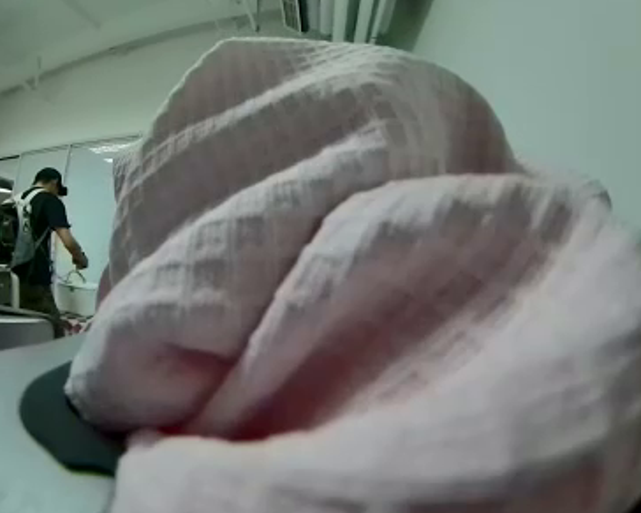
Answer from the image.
Input: How far is the spot at pixel (110, 133) from me, looking through this camera? Measure in feet. Format: JSON
Output: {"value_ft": 6.4}
Input: Am I right that the spot at pixel (88, 81) is closer to the camera than the spot at pixel (189, 18), or not? Format: JSON
Output: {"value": false}
Input: I'd like to know the distance between the spot at pixel (85, 177) and the spot at pixel (69, 166). Measure in feet. Format: JSON
Output: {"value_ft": 1.0}
Input: Please report the distance between the lens and the spot at pixel (272, 14). Measure in feet. Format: JSON
Output: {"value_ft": 5.8}
Input: Checking: how far is the spot at pixel (110, 141) from my camera right now? Measure in feet. Format: JSON
Output: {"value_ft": 6.6}
